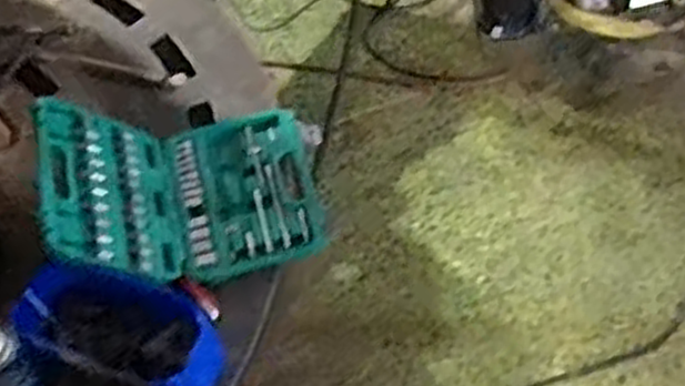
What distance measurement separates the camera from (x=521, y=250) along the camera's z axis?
164.0 cm

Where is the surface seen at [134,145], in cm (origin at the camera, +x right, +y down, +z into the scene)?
(-28.1, -6.4, 118.3)

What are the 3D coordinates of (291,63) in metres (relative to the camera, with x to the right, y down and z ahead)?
(-0.115, -0.292, 1.957)

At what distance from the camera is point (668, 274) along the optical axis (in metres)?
1.599

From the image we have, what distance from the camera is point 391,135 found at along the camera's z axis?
1800mm

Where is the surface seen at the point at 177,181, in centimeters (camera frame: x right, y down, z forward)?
(-22.6, -1.6, 119.1)

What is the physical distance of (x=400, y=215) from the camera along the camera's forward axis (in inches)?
67.32

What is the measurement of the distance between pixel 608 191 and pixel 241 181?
2.761 ft

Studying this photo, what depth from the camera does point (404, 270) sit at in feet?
5.438

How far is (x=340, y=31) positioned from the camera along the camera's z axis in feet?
6.277

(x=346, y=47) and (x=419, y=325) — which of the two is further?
(x=346, y=47)

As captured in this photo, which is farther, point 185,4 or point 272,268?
point 185,4

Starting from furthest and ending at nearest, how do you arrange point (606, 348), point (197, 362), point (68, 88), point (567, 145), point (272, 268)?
point (567, 145), point (606, 348), point (68, 88), point (272, 268), point (197, 362)

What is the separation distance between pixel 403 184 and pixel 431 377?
398 mm

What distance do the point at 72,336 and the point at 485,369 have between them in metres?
0.799

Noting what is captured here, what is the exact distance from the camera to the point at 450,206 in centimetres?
171.5

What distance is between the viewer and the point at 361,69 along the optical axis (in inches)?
74.33

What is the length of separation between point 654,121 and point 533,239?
39.0cm

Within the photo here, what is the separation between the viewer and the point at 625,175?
1.706 m

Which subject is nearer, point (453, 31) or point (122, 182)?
point (122, 182)

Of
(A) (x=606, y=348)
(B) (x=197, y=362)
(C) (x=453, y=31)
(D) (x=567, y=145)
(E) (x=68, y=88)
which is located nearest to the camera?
(B) (x=197, y=362)

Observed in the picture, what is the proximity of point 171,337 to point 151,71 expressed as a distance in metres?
0.453

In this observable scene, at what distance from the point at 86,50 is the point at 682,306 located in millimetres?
1131
